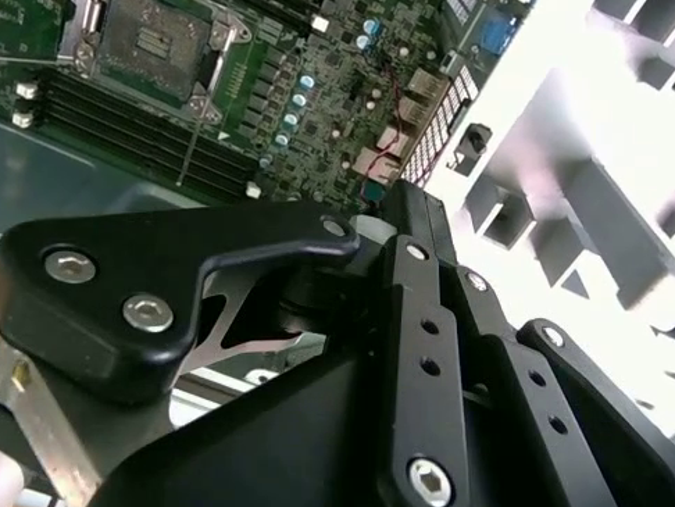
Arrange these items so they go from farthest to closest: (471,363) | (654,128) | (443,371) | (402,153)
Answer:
(654,128)
(402,153)
(471,363)
(443,371)

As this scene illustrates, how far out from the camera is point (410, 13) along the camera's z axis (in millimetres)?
311

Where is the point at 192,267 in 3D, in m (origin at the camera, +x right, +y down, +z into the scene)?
(-0.022, 0.002, 0.086)

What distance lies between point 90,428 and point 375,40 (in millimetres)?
295

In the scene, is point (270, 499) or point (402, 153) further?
point (402, 153)

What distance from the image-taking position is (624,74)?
1.089ft

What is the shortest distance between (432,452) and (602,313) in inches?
16.55

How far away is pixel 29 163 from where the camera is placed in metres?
0.345

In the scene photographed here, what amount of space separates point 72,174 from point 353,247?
0.301 metres

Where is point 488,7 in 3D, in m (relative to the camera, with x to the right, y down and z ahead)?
(0.058, -0.094, 0.208)

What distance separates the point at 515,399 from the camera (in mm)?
86

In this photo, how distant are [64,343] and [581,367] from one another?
3.53 inches

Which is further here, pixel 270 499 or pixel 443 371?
pixel 443 371

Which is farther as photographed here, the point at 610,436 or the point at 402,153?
the point at 402,153

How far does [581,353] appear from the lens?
11.1 cm

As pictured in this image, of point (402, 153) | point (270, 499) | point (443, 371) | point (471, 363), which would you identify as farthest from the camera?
point (402, 153)

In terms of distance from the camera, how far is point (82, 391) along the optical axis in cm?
7.3

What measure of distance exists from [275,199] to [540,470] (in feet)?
1.051

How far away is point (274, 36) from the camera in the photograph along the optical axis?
0.324m

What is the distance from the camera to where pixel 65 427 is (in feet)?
0.228

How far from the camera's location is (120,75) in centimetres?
34.3

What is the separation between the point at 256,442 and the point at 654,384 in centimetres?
50.6

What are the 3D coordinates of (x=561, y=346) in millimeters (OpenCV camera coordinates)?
(46, 19, 111)
